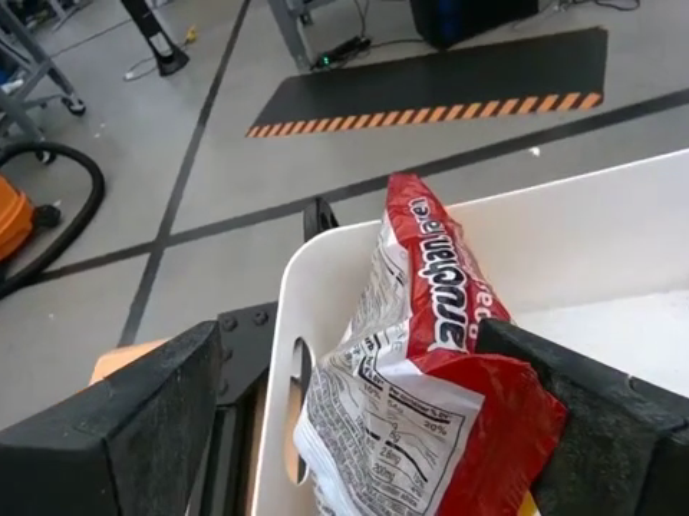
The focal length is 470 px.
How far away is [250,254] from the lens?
164.1cm

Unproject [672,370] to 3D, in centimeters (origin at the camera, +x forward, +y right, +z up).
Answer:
(19.4, 13.2, -4.6)

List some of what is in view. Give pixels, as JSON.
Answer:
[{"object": "red packet", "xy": [428, 374]}]

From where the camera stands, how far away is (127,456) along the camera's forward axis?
6.0 centimetres

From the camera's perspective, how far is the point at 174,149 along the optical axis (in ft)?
7.72

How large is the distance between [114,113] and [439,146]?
7.703 ft

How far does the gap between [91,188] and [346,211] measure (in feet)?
4.88

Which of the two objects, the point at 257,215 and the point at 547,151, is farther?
the point at 257,215

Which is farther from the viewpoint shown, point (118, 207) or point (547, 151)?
point (118, 207)

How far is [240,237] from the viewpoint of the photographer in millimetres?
1725

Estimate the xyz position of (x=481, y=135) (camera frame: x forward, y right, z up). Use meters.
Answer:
(1.624, 0.465, 0.420)

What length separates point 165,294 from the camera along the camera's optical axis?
5.443 ft

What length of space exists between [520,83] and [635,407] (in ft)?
6.20

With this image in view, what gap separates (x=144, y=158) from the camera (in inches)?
95.05

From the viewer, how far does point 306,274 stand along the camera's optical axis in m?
0.19

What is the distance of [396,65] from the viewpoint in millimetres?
2108

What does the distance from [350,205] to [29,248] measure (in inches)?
65.10

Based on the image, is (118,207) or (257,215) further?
(118,207)
